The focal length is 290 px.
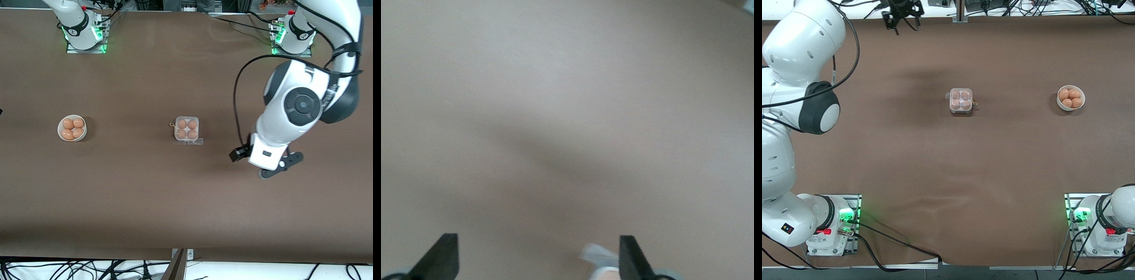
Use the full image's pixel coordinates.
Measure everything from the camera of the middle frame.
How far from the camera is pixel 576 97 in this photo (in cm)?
42.5

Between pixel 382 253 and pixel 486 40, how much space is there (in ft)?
1.222

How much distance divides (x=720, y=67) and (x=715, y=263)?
12.79 inches

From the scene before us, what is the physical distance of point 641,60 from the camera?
0.423m

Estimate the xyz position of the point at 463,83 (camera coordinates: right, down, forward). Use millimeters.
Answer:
(-151, -83, 408)

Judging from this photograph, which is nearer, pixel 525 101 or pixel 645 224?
pixel 525 101

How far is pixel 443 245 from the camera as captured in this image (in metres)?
0.134

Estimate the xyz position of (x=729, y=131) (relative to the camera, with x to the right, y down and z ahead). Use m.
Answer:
(0.253, -0.014, 0.454)

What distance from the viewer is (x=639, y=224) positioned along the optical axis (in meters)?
0.471

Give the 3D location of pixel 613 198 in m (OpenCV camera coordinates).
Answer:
(0.072, 0.092, 0.459)

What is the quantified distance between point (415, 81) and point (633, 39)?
32.3cm

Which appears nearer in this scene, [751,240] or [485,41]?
[485,41]

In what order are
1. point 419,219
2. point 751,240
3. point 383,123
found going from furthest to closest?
point 751,240
point 419,219
point 383,123

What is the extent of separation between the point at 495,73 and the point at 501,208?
208 mm

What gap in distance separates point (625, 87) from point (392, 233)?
42.7 centimetres

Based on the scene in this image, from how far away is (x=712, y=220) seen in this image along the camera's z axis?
47.9cm

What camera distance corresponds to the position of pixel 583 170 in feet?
1.466

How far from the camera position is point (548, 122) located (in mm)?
429

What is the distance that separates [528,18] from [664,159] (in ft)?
0.964

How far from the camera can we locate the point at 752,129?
1.496 feet

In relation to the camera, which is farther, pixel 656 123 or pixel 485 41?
pixel 656 123

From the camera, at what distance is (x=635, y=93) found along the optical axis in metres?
0.431

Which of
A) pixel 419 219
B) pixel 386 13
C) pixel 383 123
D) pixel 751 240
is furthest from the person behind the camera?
pixel 751 240
